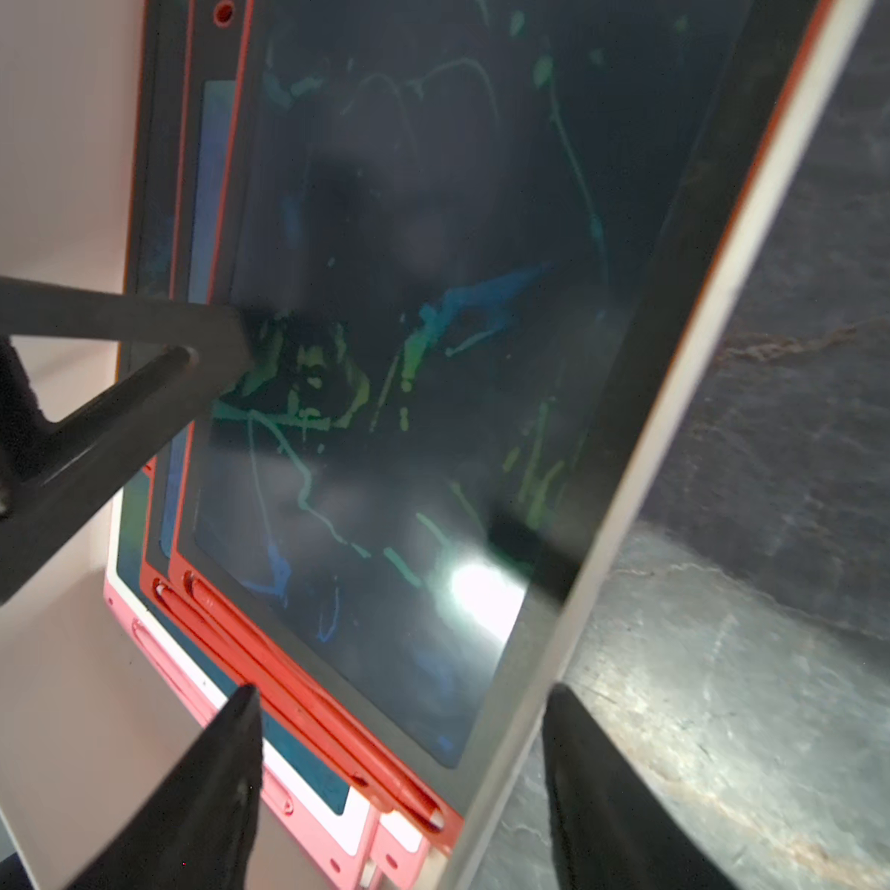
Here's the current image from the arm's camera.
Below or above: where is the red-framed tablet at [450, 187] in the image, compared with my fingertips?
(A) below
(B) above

B

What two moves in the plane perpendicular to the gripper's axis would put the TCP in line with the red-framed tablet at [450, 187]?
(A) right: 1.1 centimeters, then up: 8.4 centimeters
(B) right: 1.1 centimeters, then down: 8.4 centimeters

A

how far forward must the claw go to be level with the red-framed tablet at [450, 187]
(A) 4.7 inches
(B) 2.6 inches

B

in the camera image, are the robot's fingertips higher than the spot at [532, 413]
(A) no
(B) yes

A

